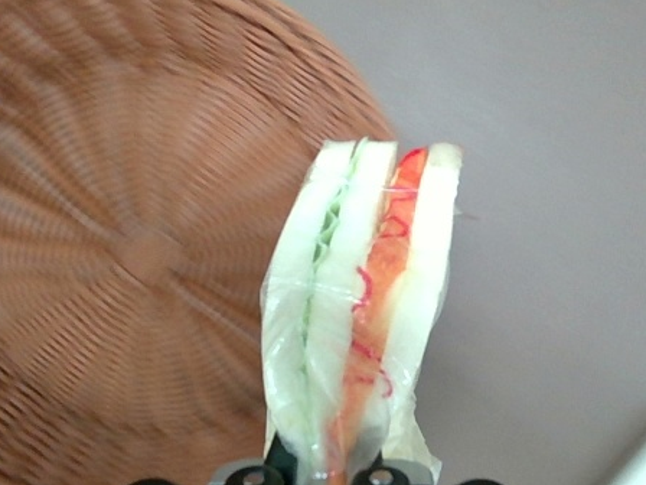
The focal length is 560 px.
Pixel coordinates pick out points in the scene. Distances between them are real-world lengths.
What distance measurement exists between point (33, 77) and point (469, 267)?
0.266 meters

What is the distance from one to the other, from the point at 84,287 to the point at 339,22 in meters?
0.211

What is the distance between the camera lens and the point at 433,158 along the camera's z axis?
0.163 m

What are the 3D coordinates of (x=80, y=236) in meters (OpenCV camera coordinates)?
(-0.137, -0.003, 0.331)

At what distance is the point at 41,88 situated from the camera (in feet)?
1.061

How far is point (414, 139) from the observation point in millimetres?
326

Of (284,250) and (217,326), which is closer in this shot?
(284,250)

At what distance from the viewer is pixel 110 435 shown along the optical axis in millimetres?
337

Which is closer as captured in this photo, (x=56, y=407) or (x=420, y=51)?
(x=420, y=51)

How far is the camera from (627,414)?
33.5cm

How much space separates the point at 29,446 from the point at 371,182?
0.273 meters

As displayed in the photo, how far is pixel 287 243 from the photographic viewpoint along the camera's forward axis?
0.153 meters

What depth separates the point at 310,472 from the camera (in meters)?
0.125

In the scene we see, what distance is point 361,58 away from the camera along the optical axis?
323 millimetres

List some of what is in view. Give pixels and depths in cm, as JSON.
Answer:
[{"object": "sandwich", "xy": [361, 306], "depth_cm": 14.1}, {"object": "basket", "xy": [84, 263], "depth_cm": 33.3}]

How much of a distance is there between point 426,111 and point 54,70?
0.206 metres

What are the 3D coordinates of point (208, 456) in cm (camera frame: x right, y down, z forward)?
(-6.5, 12.4, 32.7)

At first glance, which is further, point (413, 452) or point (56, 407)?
point (56, 407)
